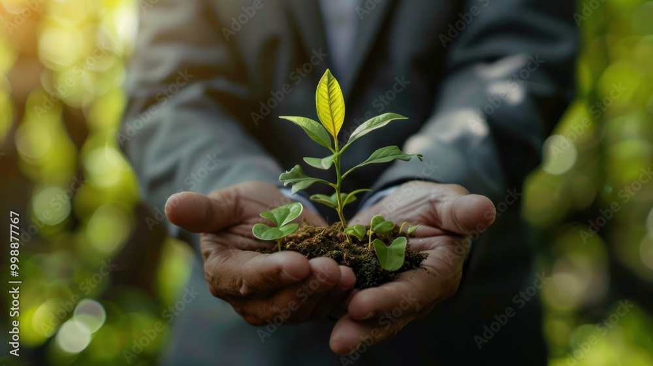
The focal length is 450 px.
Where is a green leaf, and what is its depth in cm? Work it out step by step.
Location: (385, 157)
Edges: (342, 174), (421, 154)
Size in pixels = sqrt((421 - 342)**2 + (174 - 154)**2) = 81 px
Real size ~ 4.9 cm
Depth = focal length * real size / size in pixels = 450 * 4.9 / 81 = 27.2 cm
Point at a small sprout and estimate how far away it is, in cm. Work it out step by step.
Location: (332, 128)
Edges: (330, 72), (343, 229)
Size in pixels = sqrt((343 - 330)**2 + (229 - 72)**2) = 158 px
Real size ~ 9.5 cm
Depth = focal length * real size / size in pixels = 450 * 9.5 / 158 = 27.1 cm
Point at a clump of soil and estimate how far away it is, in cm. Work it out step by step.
Location: (349, 251)
Edges: (280, 239), (418, 266)
Size in pixels = sqrt((418 - 280)**2 + (266 - 239)**2) = 141 px
Real size ~ 8.6 cm
Depth = focal length * real size / size in pixels = 450 * 8.6 / 141 = 27.4 cm
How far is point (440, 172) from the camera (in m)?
0.358
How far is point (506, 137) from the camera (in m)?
0.408
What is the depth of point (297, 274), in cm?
21.6
